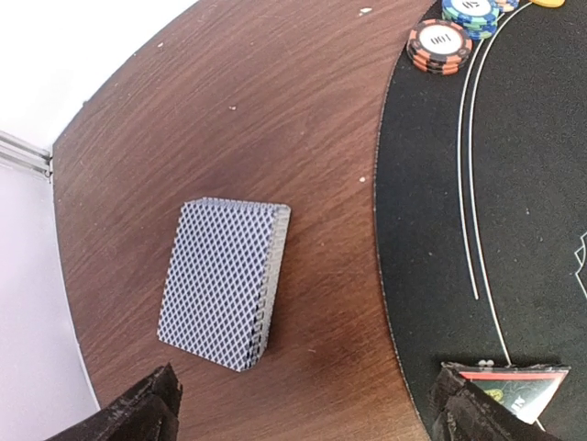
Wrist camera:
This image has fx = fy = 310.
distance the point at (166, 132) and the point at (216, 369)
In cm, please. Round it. 18 centimeters.
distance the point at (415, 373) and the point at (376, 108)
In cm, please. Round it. 15 centimeters.
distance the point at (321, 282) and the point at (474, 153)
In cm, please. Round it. 11 centimeters.
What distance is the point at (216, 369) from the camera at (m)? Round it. 0.17 meters.
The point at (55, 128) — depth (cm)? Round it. 33 centimeters.
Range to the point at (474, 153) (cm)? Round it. 15 centimeters.
